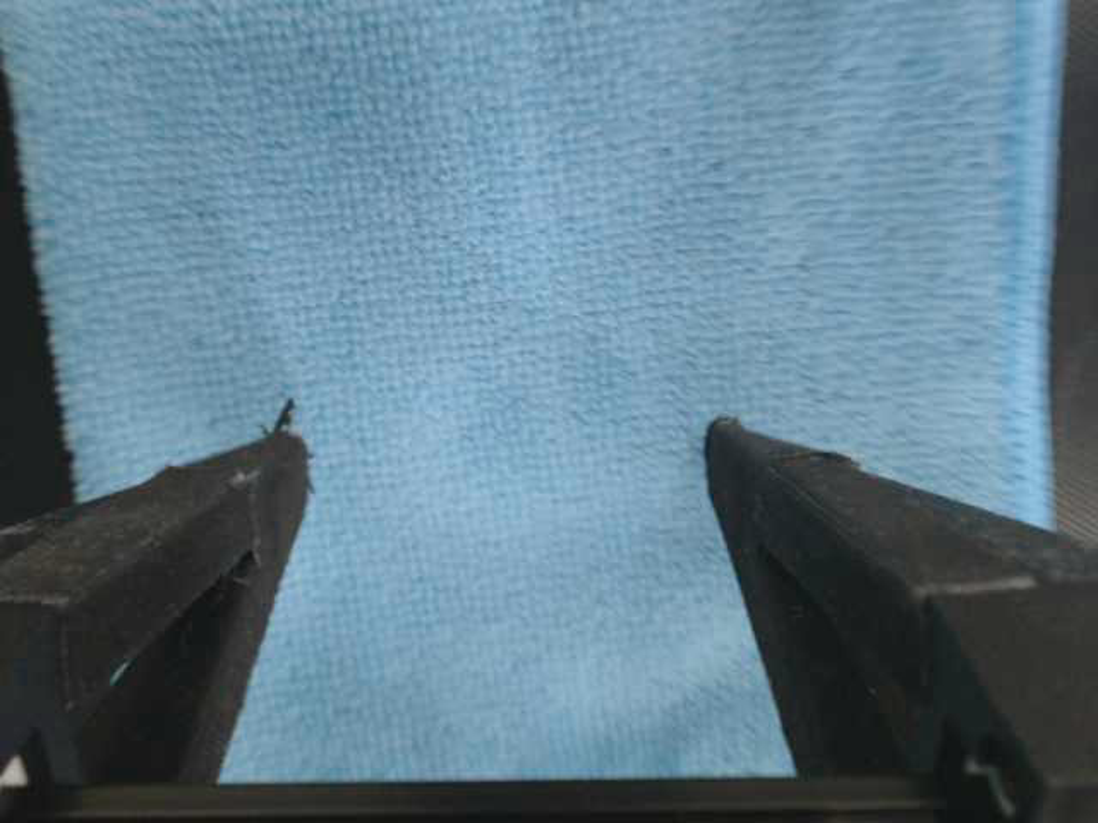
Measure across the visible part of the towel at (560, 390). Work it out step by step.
Real size ≈ 15.9 cm
Edges: (59, 390), (1042, 390)
Size in the image = 1042 - 59 = 983 px
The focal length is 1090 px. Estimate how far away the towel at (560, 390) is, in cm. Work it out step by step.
Distance = focal length × real size / size in the image = 1090 × 15.9 / 983 = 17.6 cm
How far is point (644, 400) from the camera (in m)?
0.176
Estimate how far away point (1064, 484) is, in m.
0.179
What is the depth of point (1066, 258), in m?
0.171
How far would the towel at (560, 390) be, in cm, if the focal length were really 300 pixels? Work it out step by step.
Distance = focal length × real size / size in the image = 300 × 15.9 / 983 = 4.9 cm
